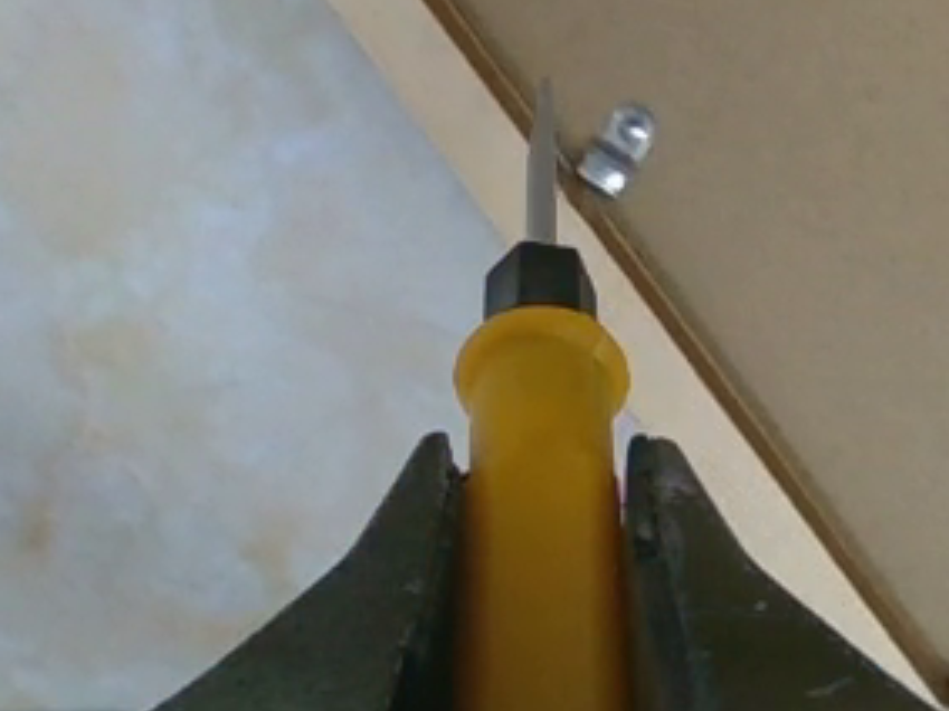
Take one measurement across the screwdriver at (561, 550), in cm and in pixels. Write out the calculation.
Real size ≈ 1.3 cm
Edge pixels: (464, 550), (618, 550)
Size in the image = 618 − 464 = 154 px
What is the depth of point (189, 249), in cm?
29.0
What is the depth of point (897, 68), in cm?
23.0
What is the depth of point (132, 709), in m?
0.345
